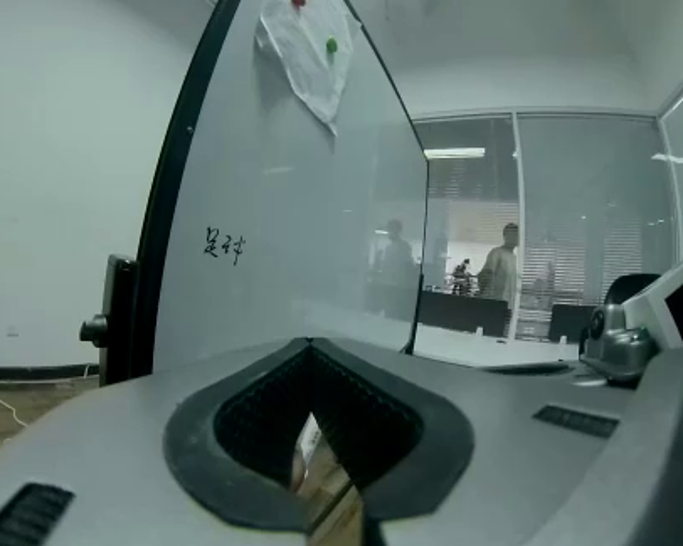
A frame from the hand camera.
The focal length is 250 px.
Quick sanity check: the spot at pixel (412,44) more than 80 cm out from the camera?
yep
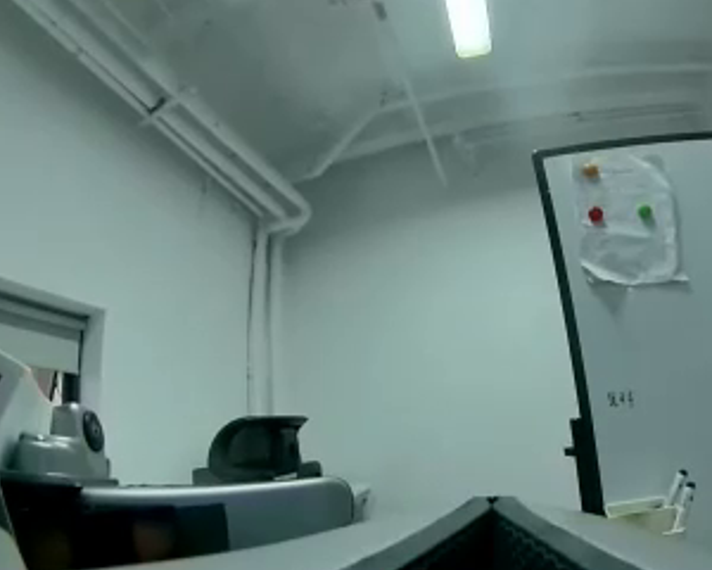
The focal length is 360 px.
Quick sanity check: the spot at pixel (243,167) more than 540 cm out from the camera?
nope
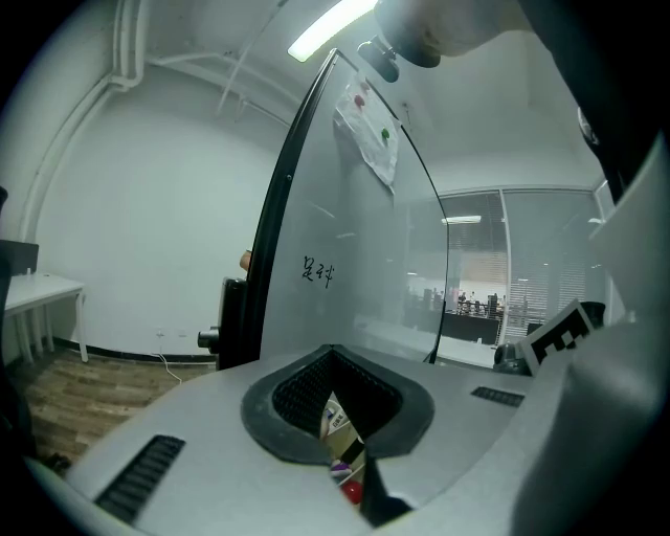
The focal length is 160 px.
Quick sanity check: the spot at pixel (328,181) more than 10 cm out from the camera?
yep
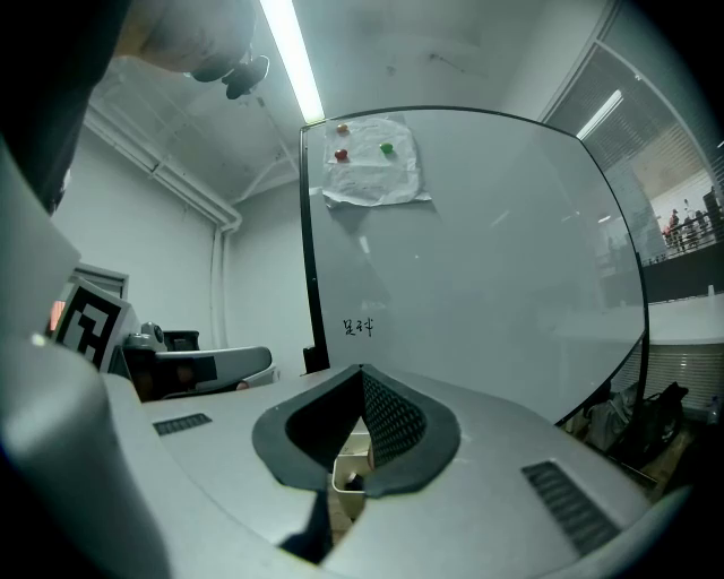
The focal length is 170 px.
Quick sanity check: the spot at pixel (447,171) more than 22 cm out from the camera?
yep
